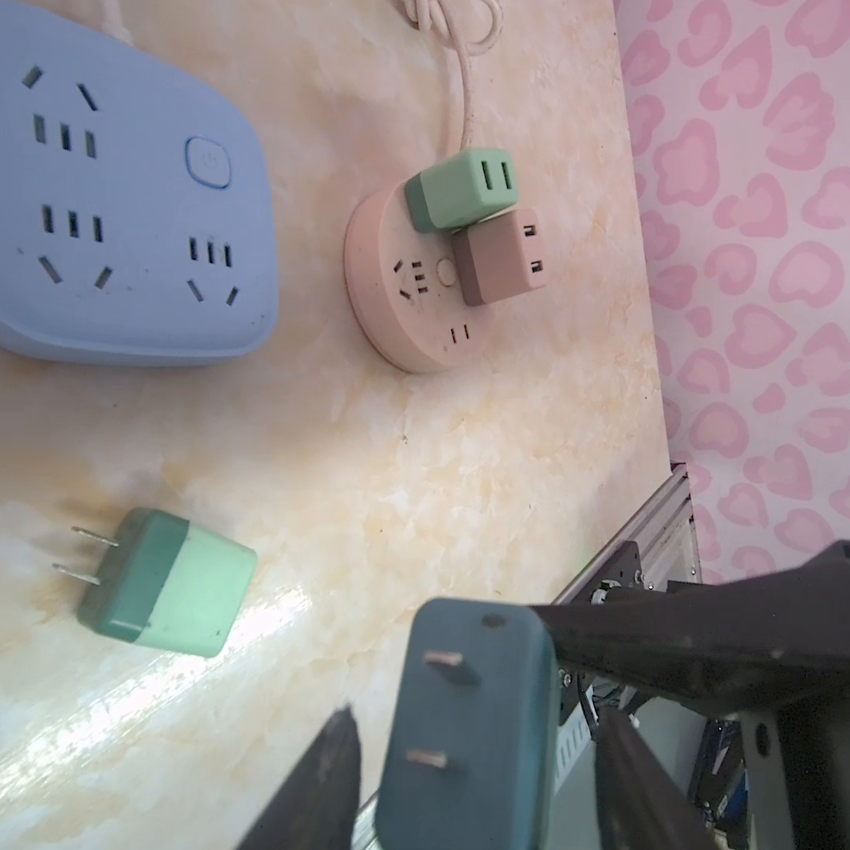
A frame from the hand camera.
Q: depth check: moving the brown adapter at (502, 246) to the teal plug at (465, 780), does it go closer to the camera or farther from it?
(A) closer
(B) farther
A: A
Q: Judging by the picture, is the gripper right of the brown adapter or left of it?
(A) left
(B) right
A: A
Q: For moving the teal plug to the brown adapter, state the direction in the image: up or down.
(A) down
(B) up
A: B
